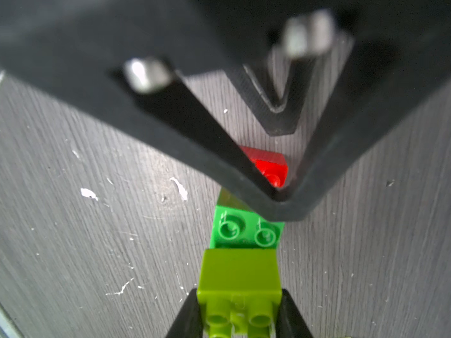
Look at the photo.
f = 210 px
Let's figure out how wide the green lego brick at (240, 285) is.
32 mm.
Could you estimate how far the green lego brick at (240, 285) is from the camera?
81 mm.
